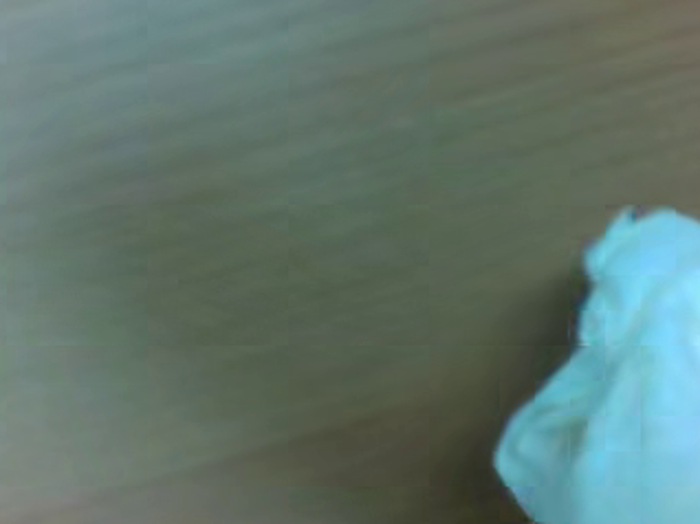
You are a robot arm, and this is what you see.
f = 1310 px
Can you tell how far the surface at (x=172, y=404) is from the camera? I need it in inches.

5.0in

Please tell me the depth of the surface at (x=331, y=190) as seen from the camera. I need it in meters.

0.123m

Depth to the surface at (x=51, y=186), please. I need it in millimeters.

122mm

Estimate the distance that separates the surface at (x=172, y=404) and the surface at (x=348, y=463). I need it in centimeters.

1.8cm

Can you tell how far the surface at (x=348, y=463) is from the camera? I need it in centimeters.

12.9cm

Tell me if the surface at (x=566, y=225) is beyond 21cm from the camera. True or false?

false

